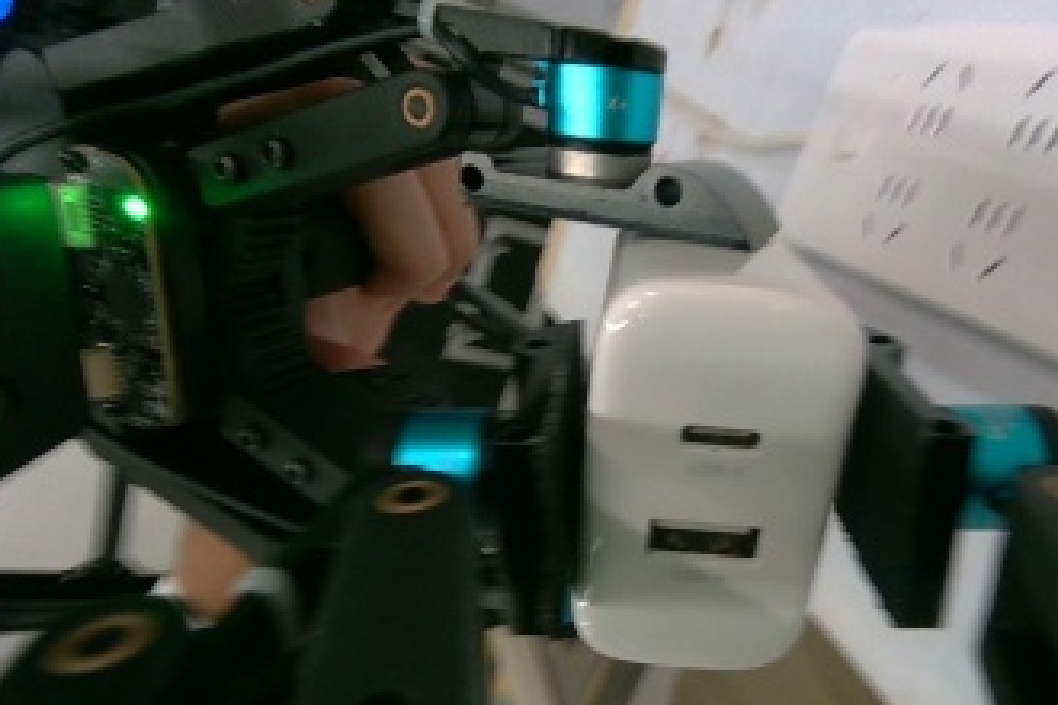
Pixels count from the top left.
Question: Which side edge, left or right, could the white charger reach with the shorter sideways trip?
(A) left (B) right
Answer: (B)

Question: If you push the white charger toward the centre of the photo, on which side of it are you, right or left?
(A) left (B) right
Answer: (B)

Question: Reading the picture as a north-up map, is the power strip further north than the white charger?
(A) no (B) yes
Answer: (B)

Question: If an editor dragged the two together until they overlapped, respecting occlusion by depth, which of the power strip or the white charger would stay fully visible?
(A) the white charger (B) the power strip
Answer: (A)

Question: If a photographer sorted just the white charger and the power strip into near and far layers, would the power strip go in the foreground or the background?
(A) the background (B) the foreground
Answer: (A)

